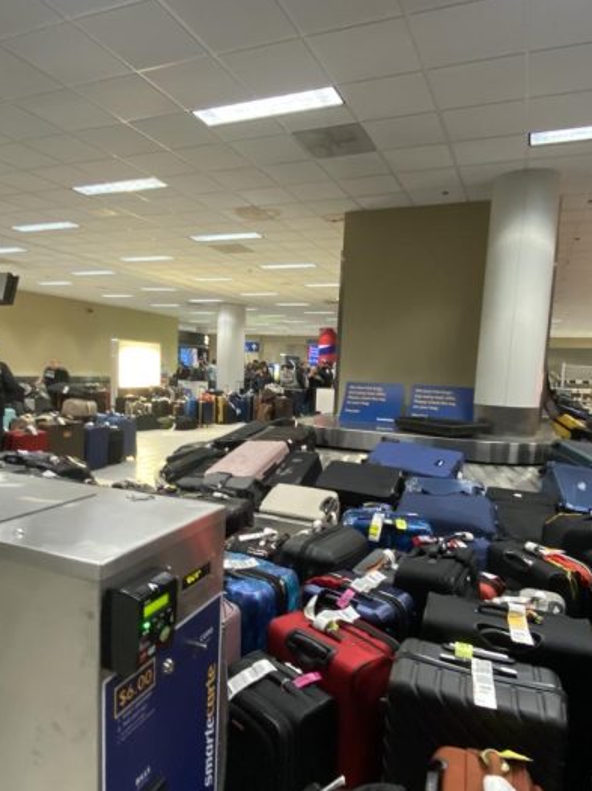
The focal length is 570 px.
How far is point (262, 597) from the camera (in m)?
2.071
